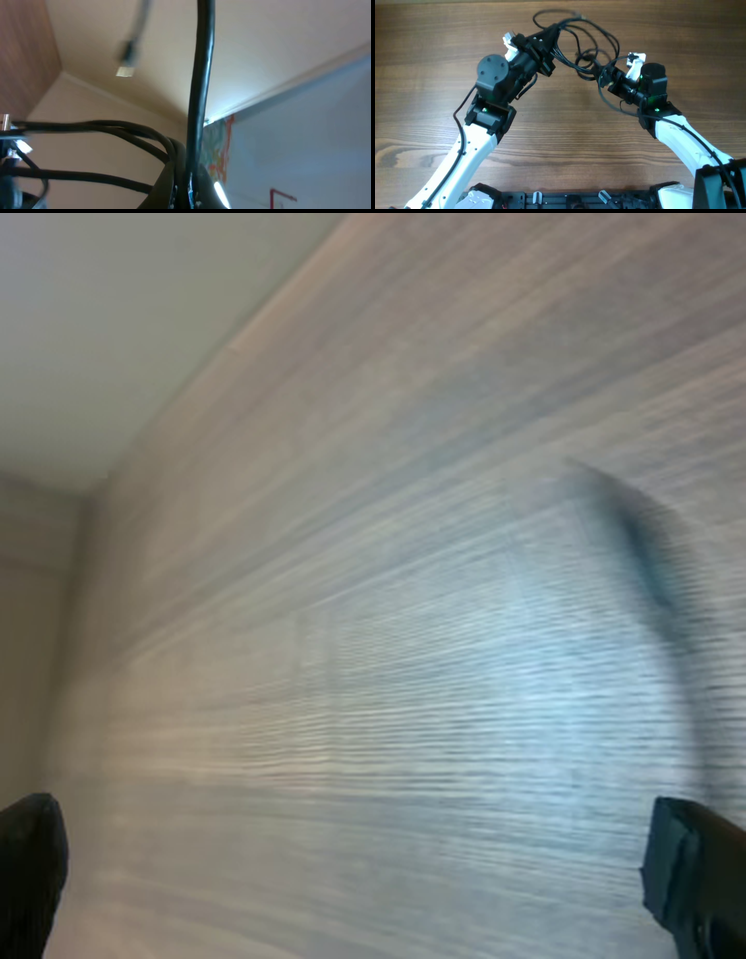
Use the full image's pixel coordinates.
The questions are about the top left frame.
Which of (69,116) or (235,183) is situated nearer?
(69,116)

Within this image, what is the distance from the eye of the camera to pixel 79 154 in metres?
0.774

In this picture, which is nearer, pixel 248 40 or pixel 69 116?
pixel 248 40

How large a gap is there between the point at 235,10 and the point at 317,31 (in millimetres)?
189

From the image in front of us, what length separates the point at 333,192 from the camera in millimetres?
1912

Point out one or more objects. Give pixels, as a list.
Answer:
- blurred plug (128,57)

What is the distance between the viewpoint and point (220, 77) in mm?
634

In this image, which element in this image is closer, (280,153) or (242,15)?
(242,15)

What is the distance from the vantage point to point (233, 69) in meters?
0.588

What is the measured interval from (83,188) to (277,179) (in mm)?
2338

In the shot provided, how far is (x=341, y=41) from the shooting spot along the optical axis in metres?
0.424

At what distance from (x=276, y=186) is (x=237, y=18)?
2.498m

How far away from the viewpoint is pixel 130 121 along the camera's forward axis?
92.6 centimetres

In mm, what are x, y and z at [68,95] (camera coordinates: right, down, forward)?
(-540, -43, 855)

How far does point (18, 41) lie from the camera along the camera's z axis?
51.2cm

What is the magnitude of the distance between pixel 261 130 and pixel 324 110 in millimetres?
824

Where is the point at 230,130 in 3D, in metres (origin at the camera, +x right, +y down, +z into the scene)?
(0.739, 0.415, 3.083)

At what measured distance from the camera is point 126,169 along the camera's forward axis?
82.7cm
